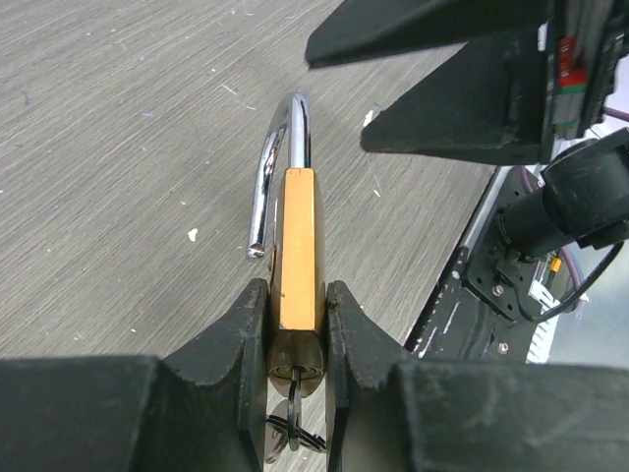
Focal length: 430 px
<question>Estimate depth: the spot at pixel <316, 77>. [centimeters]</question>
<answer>44.8</answer>
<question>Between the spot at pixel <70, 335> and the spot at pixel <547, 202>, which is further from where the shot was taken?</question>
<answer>spot at pixel <547, 202></answer>
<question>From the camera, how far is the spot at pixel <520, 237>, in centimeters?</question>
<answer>43.6</answer>
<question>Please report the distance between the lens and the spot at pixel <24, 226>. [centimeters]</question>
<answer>27.6</answer>
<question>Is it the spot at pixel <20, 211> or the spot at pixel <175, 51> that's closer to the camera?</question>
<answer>spot at pixel <20, 211></answer>
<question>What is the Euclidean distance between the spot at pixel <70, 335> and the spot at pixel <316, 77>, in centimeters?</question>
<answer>33.5</answer>
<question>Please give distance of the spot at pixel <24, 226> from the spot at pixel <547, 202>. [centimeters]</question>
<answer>43.3</answer>
